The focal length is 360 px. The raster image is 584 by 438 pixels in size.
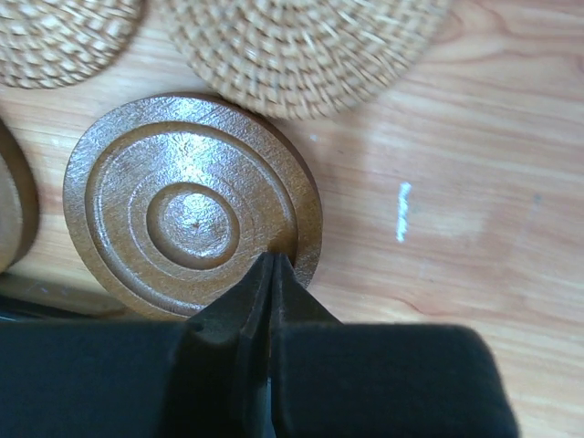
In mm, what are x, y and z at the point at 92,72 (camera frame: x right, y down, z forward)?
(-75, -55, 134)

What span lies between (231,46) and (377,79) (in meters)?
0.052

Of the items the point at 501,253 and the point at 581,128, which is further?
the point at 501,253

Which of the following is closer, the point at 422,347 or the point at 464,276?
the point at 422,347

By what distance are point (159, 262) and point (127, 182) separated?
37 mm

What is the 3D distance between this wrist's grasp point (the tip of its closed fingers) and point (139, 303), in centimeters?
6.7

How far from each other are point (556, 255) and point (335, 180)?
0.097 m

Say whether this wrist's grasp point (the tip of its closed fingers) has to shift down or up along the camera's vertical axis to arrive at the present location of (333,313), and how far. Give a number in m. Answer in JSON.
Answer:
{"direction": "down", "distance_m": 0.027}

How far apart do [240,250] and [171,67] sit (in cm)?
7.4

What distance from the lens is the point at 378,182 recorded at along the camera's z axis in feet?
0.463

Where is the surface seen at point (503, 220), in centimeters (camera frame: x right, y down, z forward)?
(8.6, 0.1, 14.2)

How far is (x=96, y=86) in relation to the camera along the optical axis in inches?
5.43

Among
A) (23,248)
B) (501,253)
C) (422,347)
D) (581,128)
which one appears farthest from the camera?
(23,248)

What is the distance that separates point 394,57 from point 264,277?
0.279 ft

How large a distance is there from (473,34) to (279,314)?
0.109m

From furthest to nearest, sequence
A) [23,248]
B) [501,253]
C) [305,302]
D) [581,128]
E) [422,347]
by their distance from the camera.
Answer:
[23,248]
[501,253]
[581,128]
[305,302]
[422,347]

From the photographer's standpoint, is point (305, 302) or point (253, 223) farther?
point (253, 223)

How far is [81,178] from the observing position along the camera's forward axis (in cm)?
14.2

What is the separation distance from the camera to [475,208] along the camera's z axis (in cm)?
14.1

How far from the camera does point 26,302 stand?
0.188 m

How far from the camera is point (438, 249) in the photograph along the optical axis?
0.493ft

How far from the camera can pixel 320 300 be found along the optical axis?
0.168 metres

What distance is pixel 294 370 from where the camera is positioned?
3.1cm

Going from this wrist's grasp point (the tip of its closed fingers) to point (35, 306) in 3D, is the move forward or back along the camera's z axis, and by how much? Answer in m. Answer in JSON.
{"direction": "forward", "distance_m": 0.037}

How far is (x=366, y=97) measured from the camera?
0.420ft

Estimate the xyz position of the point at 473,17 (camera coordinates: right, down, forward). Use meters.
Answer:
(0.060, -0.065, 0.114)

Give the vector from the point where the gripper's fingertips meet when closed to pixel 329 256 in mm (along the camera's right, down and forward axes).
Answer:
(24, -2, 9)
